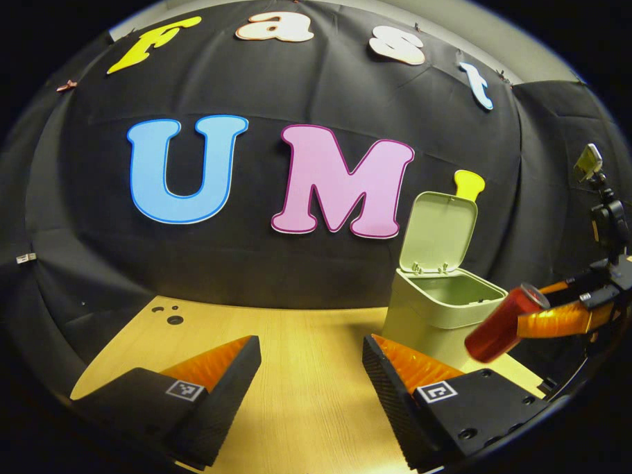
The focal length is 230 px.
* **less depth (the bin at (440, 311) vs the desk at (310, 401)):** bin
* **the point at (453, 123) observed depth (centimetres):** 53.0
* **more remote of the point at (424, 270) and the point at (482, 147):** point at (482, 147)
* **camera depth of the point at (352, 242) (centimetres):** 58.3
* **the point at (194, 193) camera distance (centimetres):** 45.2
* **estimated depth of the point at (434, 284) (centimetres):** 47.0
